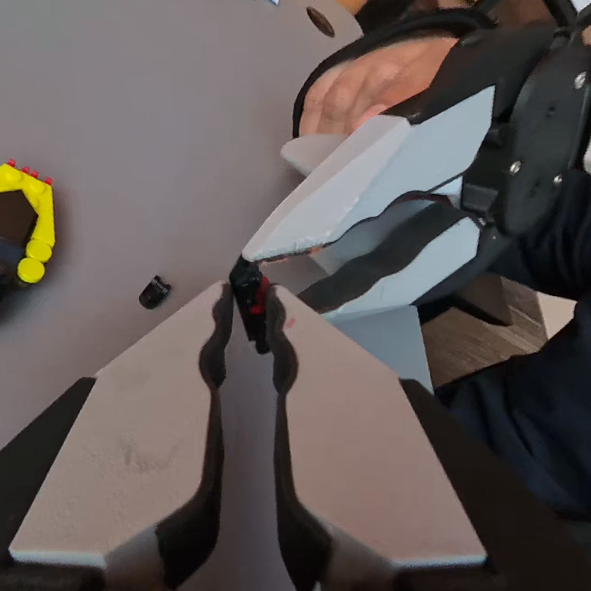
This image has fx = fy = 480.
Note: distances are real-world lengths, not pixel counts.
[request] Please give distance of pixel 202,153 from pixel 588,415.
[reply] ~27.5 centimetres.
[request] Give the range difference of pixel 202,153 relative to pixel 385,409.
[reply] ~16.8 centimetres.
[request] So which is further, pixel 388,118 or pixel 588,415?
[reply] Pixel 588,415.
